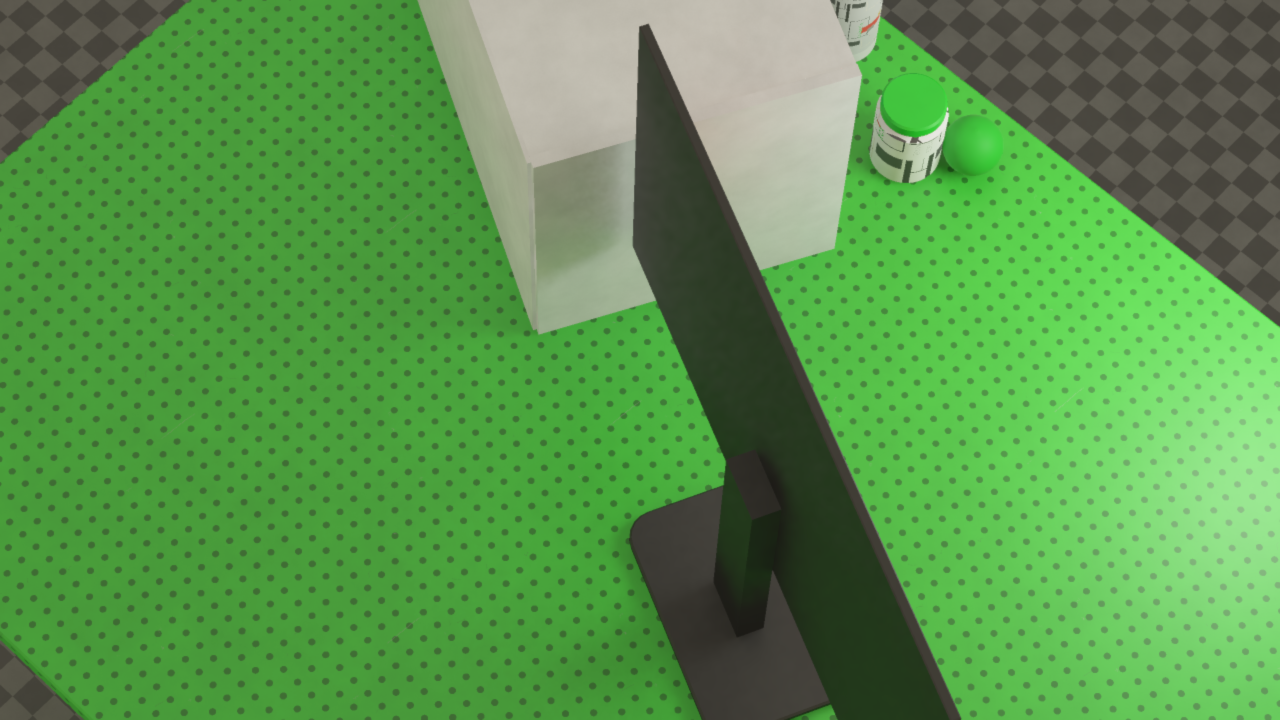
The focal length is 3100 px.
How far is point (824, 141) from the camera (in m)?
2.65
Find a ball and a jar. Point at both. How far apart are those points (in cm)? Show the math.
Ball: pixel (973, 145), depth ≈ 283.2 cm
Jar: pixel (909, 128), depth ≈ 278.5 cm
Offset across the image ≈ 6.4 cm
Depth offset = 283.2 - 278.5 = 4.7 cm
Distance = √(offset across the image² + depth offset²) = √(6.4² + 4.7²) = 7.9 cm
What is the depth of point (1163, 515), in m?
2.74
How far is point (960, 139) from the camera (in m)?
2.84
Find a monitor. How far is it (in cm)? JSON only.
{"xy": [767, 476], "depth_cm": 245.0}
